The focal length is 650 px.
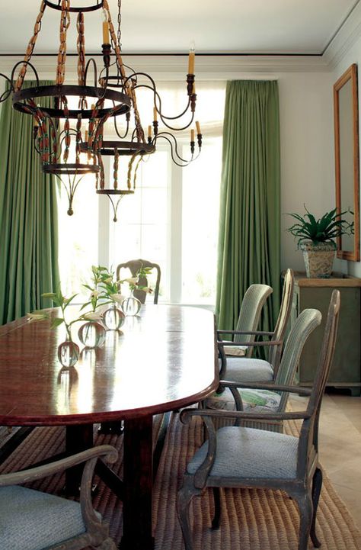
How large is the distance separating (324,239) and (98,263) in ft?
7.04

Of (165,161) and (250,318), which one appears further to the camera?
(165,161)

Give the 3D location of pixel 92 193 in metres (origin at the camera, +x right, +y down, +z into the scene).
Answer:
(-0.82, -0.76, 6.07)

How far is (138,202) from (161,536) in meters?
3.89

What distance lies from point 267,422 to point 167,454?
96 centimetres

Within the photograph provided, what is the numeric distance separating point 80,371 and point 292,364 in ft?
2.77

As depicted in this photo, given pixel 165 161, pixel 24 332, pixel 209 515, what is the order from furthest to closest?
pixel 165 161 > pixel 24 332 > pixel 209 515

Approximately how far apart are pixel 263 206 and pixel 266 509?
130 inches

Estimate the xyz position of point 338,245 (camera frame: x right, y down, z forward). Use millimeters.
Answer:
(1359, -256, 5582)

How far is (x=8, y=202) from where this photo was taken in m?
5.81

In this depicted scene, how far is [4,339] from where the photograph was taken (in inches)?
123

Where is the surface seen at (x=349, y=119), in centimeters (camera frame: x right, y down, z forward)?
(135, -125, 521)

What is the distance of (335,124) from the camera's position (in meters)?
5.61

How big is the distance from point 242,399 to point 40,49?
3.94 metres

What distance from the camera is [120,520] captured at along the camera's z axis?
2.69 metres

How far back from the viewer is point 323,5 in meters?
4.53

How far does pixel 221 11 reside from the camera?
4.66 meters

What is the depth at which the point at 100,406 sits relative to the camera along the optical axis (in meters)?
1.96

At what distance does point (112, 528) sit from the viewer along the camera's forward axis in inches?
103

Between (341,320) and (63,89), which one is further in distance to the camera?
(341,320)

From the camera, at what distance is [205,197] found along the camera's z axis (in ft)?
19.7

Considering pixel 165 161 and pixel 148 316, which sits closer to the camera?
pixel 148 316

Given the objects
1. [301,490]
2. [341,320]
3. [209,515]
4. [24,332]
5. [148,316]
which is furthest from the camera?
[341,320]
